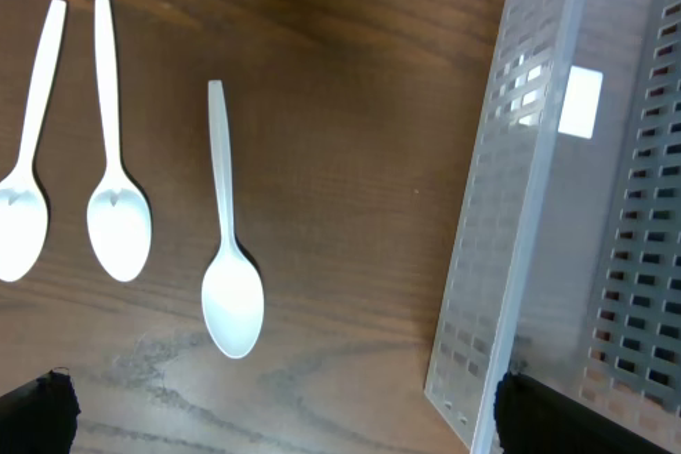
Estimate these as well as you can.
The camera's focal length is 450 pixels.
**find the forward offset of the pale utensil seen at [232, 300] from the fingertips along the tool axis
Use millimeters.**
165 mm

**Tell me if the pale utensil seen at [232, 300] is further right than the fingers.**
No

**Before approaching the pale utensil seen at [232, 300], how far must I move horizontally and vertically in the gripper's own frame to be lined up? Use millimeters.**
30 mm to the left, then 85 mm down

